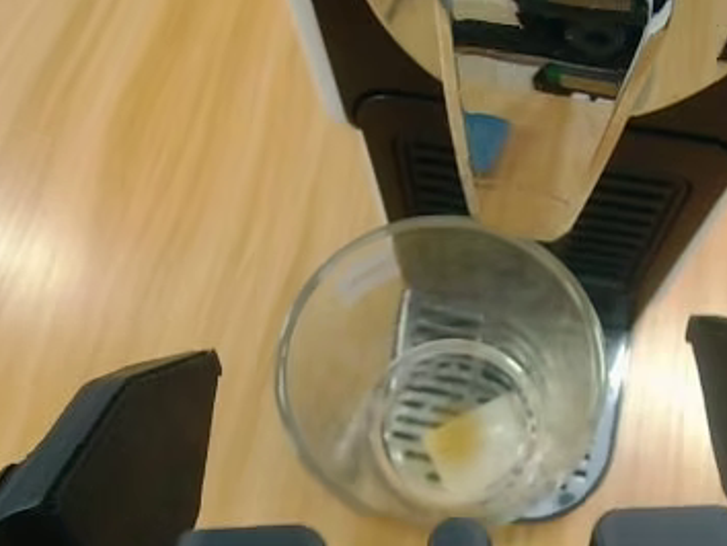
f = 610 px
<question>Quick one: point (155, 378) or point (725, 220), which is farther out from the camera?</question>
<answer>Point (725, 220).</answer>
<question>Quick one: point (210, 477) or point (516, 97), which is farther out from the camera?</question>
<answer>Point (210, 477).</answer>
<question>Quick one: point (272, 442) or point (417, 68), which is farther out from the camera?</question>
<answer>Point (272, 442).</answer>
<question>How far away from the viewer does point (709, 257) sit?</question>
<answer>24.0 centimetres.</answer>
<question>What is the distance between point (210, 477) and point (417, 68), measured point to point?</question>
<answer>17.4 centimetres.</answer>
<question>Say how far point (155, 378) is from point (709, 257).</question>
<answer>22.3 centimetres.</answer>
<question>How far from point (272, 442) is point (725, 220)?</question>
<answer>20.9 centimetres.</answer>
